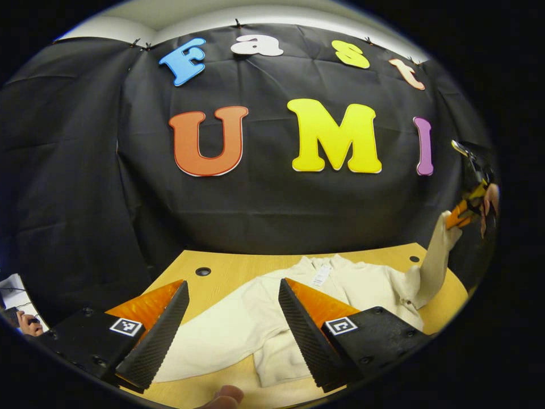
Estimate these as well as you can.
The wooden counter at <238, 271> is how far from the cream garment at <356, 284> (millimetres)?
375
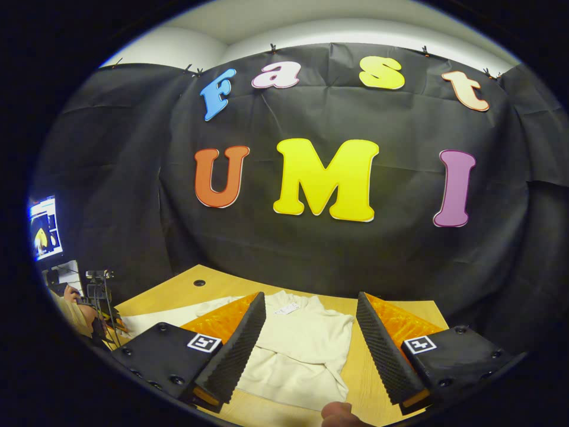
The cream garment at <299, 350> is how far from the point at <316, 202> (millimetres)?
675
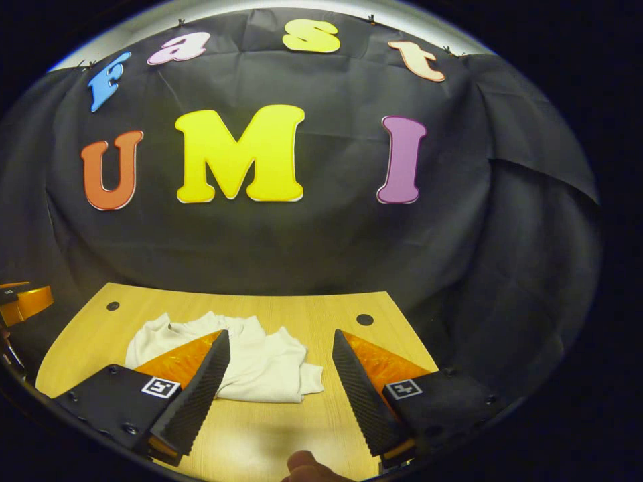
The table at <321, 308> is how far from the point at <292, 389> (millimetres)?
396
